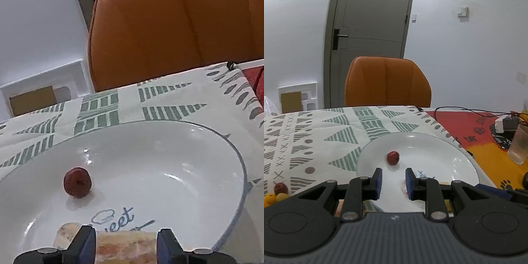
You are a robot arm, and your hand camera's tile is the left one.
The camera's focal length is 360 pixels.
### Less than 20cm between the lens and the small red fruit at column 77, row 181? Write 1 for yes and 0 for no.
0

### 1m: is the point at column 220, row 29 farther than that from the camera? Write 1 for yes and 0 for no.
0

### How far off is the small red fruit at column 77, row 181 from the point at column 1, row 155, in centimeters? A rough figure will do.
around 19cm

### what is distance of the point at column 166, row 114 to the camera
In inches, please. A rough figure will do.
around 17in

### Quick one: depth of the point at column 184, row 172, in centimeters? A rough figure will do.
around 28cm

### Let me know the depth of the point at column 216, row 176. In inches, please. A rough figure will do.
around 10in

